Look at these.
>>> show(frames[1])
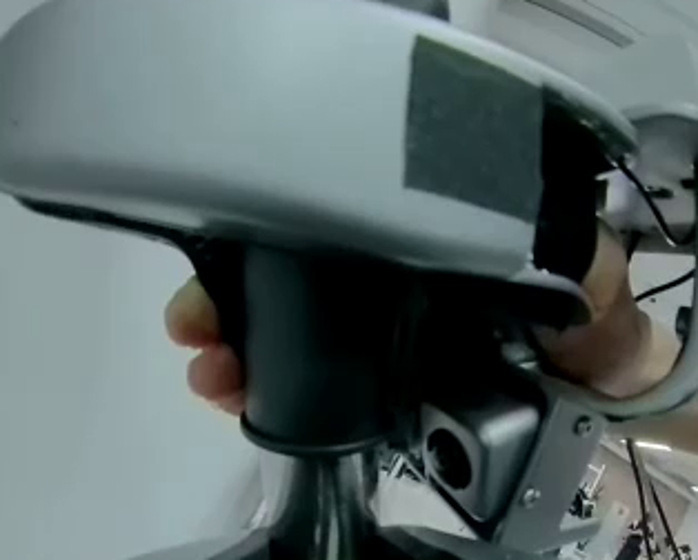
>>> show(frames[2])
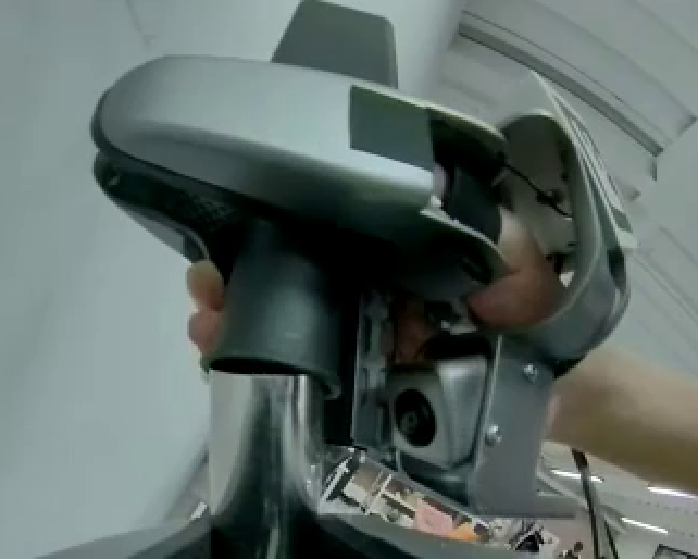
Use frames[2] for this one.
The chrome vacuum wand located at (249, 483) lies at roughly 5.5 centimetres from the camera.
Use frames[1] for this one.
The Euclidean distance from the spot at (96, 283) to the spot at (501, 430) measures 27.6 centimetres.
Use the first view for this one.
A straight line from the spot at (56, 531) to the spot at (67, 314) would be 23.7 centimetres long.
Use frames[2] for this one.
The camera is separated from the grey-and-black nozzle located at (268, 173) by 9.4 centimetres.
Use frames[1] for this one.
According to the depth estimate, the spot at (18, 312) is 16.3 centimetres from the camera.
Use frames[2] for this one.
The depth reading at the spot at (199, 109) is 8.6 centimetres.
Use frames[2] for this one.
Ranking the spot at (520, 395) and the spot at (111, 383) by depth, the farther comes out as the spot at (111, 383).
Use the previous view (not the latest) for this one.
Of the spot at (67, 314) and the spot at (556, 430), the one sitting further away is the spot at (67, 314).
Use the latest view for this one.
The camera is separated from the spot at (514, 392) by 11.1 centimetres.
